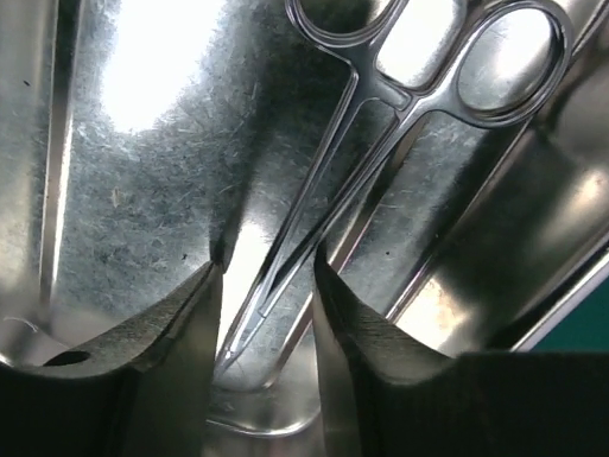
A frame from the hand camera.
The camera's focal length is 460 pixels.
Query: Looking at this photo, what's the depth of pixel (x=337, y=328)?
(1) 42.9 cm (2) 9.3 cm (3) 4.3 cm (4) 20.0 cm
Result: 2
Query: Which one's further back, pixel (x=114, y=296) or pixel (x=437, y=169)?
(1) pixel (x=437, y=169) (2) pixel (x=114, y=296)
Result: 2
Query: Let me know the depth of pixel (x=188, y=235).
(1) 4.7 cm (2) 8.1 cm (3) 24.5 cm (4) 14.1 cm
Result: 4
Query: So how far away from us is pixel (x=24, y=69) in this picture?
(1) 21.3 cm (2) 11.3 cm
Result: 2
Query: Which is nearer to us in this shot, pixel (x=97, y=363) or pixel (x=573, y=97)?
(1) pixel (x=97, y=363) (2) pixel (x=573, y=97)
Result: 1
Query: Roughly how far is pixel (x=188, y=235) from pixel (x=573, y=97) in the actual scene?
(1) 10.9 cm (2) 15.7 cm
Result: 1
